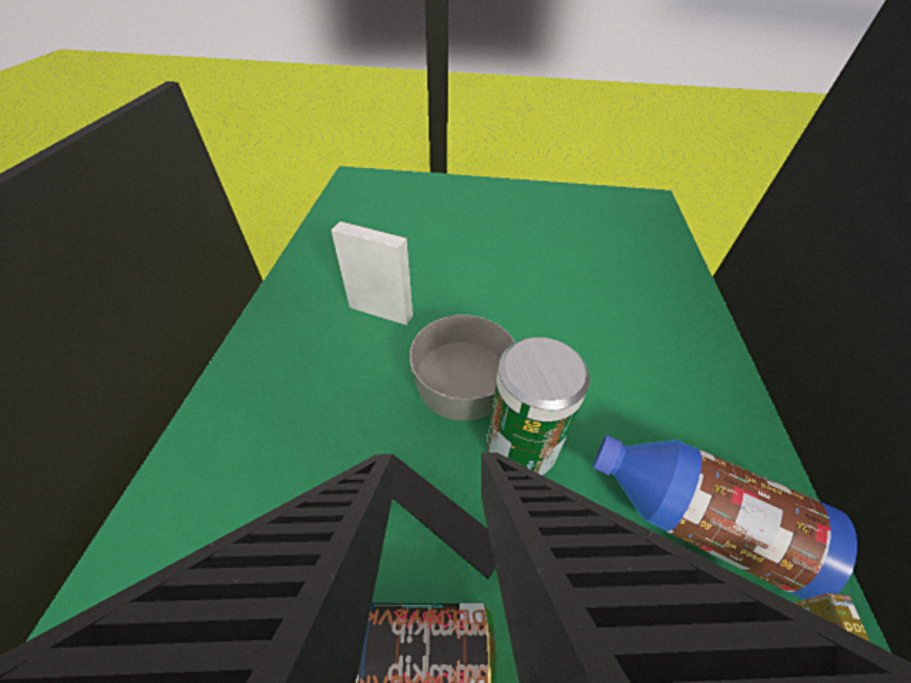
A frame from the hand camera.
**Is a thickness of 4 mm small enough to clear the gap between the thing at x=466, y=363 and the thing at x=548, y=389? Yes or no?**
Yes

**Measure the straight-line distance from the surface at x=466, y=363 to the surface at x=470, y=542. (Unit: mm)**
181

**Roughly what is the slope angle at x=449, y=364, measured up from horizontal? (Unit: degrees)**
0

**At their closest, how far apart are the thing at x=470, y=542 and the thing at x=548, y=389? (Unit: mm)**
49

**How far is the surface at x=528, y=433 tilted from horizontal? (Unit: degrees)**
90

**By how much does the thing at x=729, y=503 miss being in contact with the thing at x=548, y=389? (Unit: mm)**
29

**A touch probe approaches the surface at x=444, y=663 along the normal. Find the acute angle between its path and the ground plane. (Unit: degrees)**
74

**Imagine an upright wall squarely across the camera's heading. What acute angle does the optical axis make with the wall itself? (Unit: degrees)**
42

